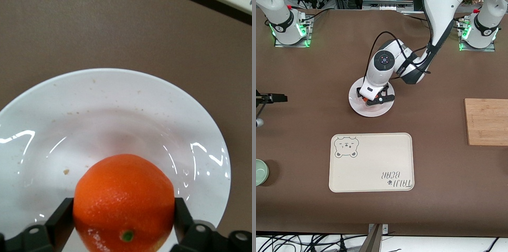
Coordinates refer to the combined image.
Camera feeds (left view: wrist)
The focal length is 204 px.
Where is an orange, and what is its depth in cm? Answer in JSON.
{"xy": [124, 202], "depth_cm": 12.2}
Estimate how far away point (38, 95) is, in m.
0.150
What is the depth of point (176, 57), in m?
0.189
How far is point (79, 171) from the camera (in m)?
0.196
